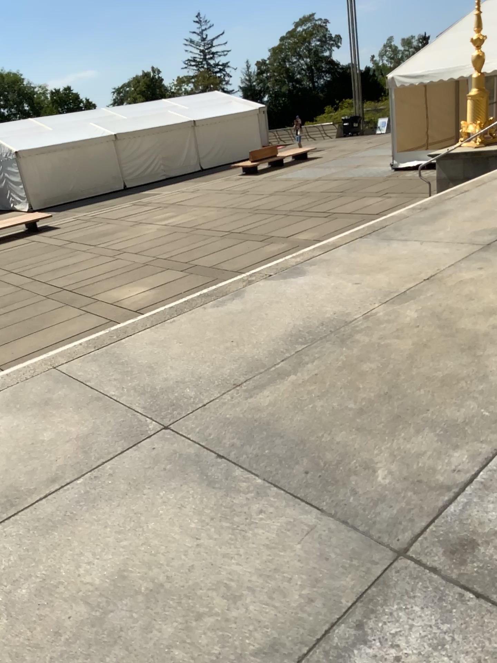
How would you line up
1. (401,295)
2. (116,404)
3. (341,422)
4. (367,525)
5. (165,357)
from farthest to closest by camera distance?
(401,295) > (165,357) > (116,404) > (341,422) > (367,525)

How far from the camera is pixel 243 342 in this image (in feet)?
11.6

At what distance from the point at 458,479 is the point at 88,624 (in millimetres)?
1411

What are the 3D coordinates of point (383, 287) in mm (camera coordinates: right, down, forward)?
(1030, -279, 4117)

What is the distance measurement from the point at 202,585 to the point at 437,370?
169 centimetres

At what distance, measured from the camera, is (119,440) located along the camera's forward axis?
2664mm

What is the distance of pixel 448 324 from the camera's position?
3322 mm

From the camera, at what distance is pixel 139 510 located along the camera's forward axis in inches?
86.7

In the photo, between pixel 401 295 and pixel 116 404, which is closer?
pixel 116 404

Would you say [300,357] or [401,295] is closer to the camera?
[300,357]

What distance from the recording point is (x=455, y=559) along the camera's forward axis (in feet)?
5.68

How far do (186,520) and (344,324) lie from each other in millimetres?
1848

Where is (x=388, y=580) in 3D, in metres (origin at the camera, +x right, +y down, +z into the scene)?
(0.44, 0.80, 1.69)

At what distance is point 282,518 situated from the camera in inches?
79.7

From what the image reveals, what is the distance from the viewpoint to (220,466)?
2.38m

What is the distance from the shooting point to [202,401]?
2.90 m

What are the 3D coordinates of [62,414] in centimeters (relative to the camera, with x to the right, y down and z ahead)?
(-106, 52, 312)

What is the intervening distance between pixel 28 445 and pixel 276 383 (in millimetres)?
1329

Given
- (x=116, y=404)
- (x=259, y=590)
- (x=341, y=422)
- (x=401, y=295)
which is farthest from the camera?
(x=401, y=295)

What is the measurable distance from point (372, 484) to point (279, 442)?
0.50m

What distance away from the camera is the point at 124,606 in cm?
177

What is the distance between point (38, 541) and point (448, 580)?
1505mm
